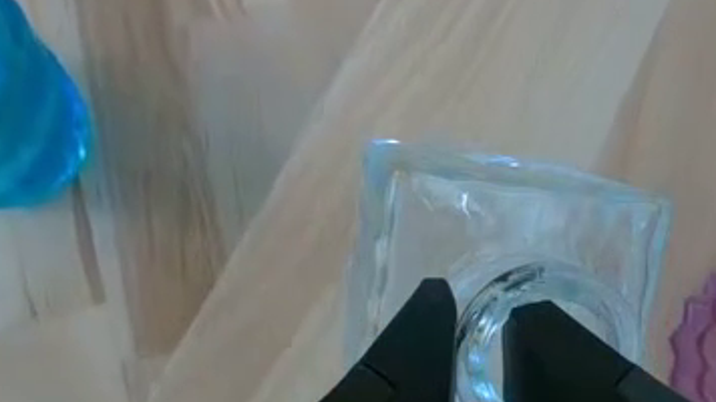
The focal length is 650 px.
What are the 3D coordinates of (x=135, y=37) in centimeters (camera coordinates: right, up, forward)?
(-8.2, 6.1, 25.3)

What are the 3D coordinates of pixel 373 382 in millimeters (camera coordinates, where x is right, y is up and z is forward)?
(2, -20, 70)

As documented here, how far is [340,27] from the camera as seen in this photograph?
0.26m

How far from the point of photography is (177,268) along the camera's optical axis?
9.45 inches

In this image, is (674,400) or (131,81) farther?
(131,81)

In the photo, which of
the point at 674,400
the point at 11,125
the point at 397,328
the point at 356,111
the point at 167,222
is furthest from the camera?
the point at 167,222

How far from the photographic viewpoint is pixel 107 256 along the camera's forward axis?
0.24 metres

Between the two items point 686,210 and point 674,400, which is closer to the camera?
point 674,400

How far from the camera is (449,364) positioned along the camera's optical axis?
0.246 ft

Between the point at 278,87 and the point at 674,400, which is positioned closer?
the point at 674,400

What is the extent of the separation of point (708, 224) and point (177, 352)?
17.3cm

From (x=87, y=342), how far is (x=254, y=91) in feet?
0.35

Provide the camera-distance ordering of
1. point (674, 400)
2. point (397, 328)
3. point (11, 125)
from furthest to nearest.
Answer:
point (11, 125) → point (397, 328) → point (674, 400)

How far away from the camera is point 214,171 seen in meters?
0.25

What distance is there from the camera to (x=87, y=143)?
0.24m

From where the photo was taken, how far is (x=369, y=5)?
0.26 metres

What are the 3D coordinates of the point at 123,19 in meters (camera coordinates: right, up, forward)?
(-0.087, 0.068, 0.254)

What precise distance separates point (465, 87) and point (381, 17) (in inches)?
1.40

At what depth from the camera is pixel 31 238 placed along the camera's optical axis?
0.785 feet

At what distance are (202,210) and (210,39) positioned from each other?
66mm

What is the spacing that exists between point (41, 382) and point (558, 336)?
8.09 inches

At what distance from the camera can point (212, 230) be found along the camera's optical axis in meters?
0.24

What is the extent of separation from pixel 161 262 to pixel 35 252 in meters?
0.04
